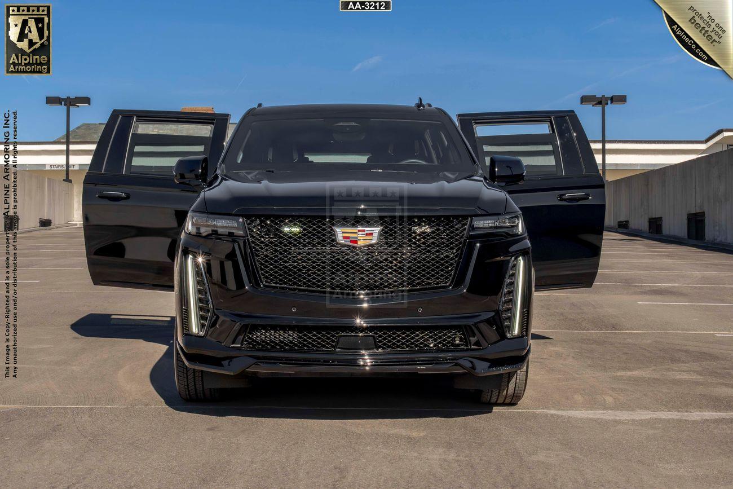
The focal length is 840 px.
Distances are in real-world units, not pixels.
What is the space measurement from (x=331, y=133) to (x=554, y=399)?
97.5 inches

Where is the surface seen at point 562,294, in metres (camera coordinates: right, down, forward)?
(2.96, 0.75, 12.73)

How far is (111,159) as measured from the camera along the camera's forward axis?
7.03 m

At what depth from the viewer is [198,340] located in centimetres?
458

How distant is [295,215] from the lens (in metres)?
4.55

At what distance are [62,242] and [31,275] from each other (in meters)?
12.0

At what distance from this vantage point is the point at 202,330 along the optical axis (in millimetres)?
4586

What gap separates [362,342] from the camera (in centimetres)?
451

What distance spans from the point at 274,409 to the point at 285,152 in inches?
76.6

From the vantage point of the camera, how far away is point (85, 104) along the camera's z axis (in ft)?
126

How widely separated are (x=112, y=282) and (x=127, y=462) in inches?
124

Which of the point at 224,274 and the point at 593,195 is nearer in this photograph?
the point at 224,274

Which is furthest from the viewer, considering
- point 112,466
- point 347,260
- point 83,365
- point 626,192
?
point 626,192

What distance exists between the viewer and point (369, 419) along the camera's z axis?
479 centimetres

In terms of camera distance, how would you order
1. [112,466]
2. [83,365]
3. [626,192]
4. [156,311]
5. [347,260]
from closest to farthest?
[112,466]
[347,260]
[83,365]
[156,311]
[626,192]

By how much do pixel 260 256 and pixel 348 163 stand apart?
59.4 inches

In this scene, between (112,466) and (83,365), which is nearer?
(112,466)

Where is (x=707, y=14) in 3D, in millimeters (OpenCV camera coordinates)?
(8140, -5494, 20109)

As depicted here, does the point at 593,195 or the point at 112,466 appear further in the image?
the point at 593,195

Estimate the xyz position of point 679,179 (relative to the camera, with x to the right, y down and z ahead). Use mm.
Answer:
(11349, -2374, 30562)

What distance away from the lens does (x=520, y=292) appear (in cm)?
466

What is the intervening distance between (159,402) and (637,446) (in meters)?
2.80

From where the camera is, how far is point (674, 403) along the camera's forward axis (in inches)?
207
